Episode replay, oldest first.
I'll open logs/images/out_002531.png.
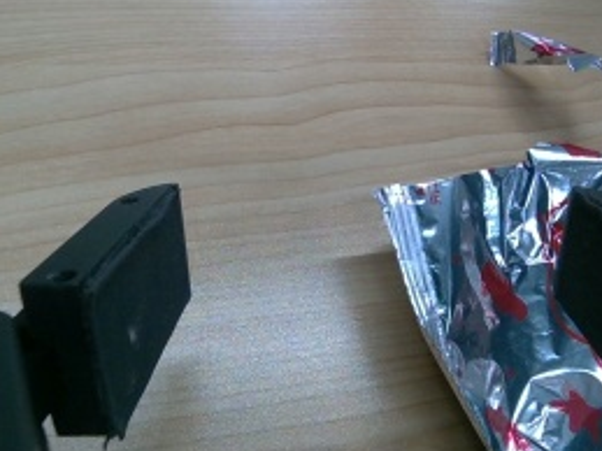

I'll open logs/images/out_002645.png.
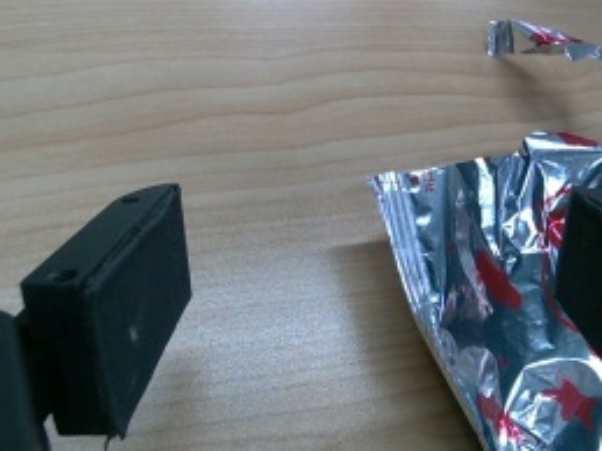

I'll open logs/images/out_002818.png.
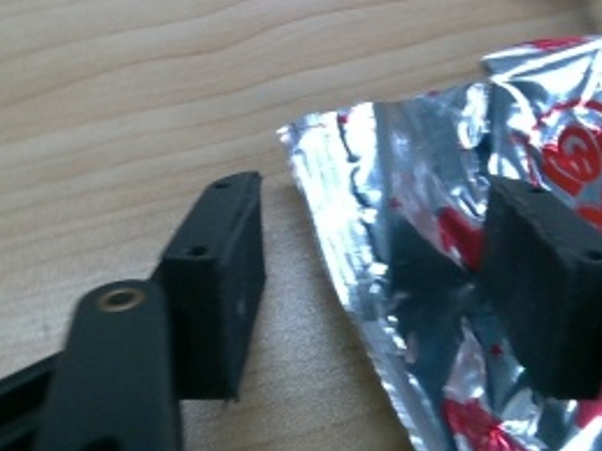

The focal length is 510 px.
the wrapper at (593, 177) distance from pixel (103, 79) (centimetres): 12.2
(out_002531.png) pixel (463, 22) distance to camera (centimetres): 23.0
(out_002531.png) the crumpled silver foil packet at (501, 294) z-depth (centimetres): 14.5
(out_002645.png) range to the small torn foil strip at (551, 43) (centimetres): 21.6
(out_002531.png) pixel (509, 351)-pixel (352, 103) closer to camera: pixel (509, 351)
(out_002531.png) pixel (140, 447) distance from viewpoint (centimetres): 12.2
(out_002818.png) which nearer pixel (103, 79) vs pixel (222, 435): pixel (222, 435)
